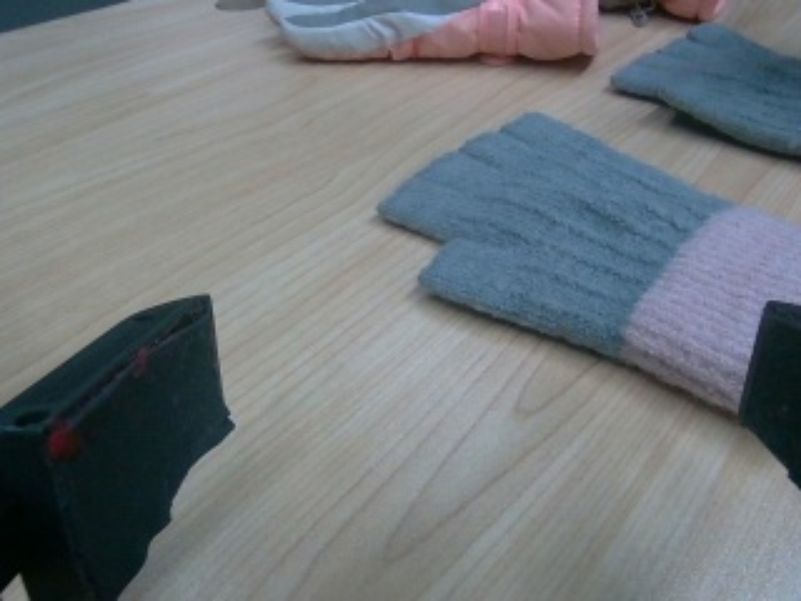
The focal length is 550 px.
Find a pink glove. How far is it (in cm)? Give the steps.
Position in the image: (546, 31)
Endpoints: (284, 30), (596, 30)
Size in pixels = 596 - 284 = 312 px
True size ~ 17.8 cm
Distance from the camera = focal length * true size / size in pixels = 550 * 17.8 / 312 = 31.4 cm
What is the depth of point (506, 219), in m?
0.19
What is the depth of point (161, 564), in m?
0.12
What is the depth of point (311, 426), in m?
0.14
